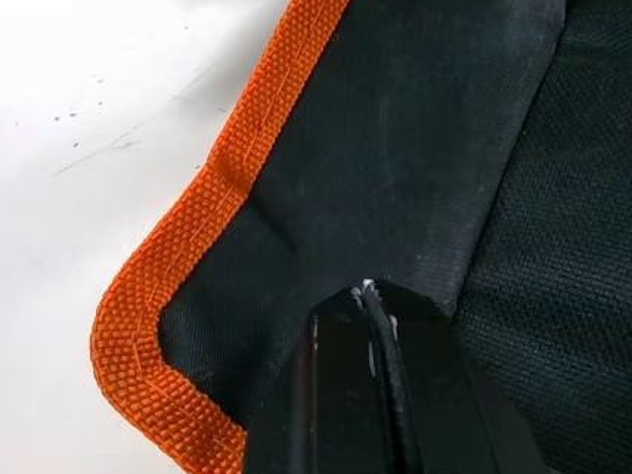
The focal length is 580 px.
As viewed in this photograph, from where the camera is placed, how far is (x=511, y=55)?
4.61 inches

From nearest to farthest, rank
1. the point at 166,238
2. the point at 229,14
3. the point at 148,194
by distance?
1. the point at 166,238
2. the point at 148,194
3. the point at 229,14

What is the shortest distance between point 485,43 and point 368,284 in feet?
0.189

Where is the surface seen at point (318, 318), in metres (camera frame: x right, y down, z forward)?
(0.000, 0.011, 0.081)

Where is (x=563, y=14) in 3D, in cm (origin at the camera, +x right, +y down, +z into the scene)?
(5.0, -4.5, 11.9)

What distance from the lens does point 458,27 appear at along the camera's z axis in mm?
123

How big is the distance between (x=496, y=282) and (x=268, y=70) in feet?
0.205

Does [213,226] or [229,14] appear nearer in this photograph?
[213,226]

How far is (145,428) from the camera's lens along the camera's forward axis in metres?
0.088

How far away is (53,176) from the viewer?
5.80 inches

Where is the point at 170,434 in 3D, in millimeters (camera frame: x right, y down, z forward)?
(-22, 30, 88)

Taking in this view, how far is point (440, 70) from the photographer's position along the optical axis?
0.393 ft

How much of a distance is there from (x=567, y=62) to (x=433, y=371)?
76 millimetres

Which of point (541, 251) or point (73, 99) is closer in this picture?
point (541, 251)

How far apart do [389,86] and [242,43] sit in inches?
1.93

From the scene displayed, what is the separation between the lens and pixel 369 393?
2.59 inches

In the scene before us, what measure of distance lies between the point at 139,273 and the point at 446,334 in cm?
5.5

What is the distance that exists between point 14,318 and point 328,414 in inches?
3.72

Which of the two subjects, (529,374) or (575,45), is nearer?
(529,374)

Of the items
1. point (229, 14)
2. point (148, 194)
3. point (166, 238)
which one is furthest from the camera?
point (229, 14)

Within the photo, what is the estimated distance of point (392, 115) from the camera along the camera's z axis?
118 mm

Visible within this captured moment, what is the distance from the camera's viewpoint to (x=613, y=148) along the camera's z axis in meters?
0.102

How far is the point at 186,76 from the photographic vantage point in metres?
0.152
